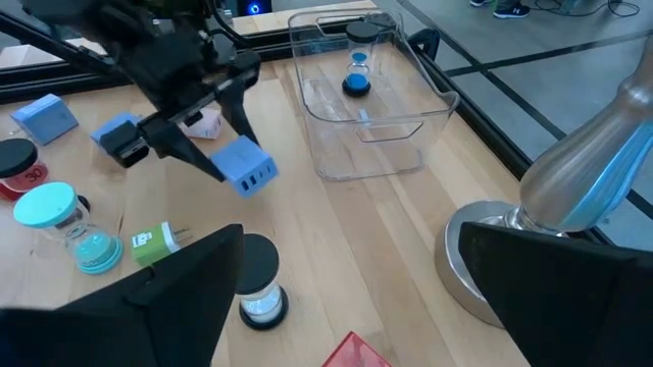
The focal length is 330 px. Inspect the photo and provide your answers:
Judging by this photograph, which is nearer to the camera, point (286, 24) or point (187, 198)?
point (187, 198)

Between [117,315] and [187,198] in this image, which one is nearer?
[117,315]

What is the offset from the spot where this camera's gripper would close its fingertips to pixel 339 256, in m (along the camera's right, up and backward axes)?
(0.004, -0.061, -0.246)

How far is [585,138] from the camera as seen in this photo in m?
0.213

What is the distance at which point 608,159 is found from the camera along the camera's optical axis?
0.676ft

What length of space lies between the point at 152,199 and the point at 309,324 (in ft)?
0.795

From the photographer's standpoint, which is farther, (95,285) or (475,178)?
(475,178)

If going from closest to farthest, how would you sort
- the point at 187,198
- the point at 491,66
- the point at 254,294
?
the point at 254,294, the point at 187,198, the point at 491,66

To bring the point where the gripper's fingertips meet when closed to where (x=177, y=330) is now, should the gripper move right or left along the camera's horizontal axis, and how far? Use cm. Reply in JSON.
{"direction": "left", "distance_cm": 4.1}

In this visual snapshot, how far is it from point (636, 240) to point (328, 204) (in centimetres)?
160.1

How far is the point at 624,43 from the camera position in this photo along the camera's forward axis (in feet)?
7.910

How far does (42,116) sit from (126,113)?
10.0 cm

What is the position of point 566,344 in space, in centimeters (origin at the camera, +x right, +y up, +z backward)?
(5.0, -3.4, -6.8)

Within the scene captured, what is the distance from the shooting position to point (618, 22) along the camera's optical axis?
2.611 metres

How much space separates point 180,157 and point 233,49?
0.314 meters

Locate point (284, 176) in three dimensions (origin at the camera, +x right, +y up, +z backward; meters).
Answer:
(-0.053, 0.006, -0.426)

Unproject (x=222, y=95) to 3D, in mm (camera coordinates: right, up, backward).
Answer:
(-105, 89, -340)

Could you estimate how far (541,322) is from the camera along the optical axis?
74mm

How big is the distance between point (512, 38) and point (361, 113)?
2535mm

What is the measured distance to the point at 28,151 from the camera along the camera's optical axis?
31.4cm

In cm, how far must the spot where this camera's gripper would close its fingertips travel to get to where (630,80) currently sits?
19.5

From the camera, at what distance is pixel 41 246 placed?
0.357 metres

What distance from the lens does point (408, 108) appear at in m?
0.518

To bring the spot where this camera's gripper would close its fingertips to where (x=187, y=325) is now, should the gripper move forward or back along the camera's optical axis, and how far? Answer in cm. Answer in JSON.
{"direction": "back", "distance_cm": 3.7}

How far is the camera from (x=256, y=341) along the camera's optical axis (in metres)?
0.300

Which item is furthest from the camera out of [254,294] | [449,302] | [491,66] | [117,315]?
[491,66]

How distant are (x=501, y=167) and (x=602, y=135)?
0.247 m
